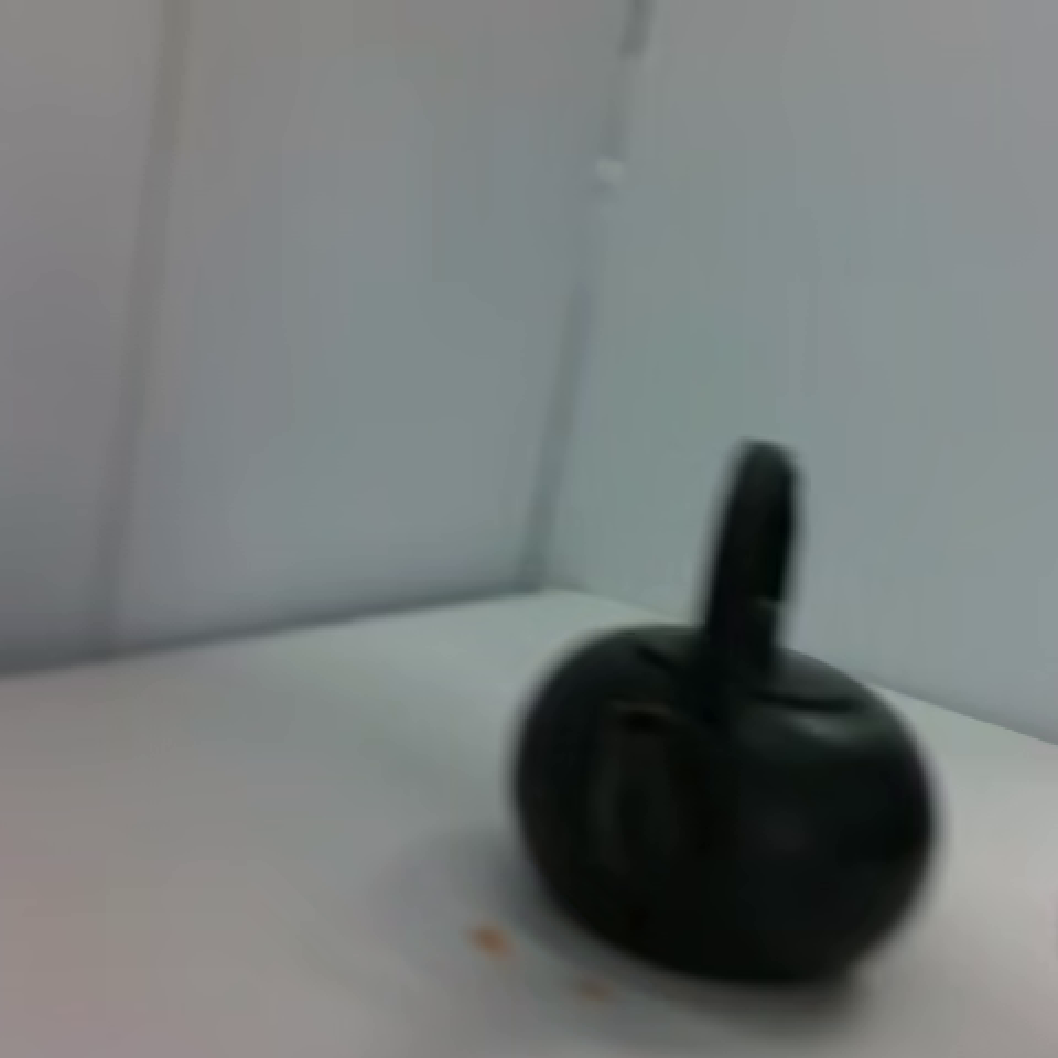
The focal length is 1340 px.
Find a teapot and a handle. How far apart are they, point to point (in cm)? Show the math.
Teapot: pixel (726, 827), depth ≈ 37.1 cm
Handle: pixel (752, 541), depth ≈ 38.3 cm
Difference across the image ≈ 8.0 cm
Depth difference = 38.3 - 37.1 = 1.2 cm
Distance = sqrt(difference across the image^2 + depth difference^2) = sqrt(8.0^2 + 1.2^2) = 8.1 cm
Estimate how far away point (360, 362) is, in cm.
69.4
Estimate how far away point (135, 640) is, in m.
0.611
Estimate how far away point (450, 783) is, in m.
0.522
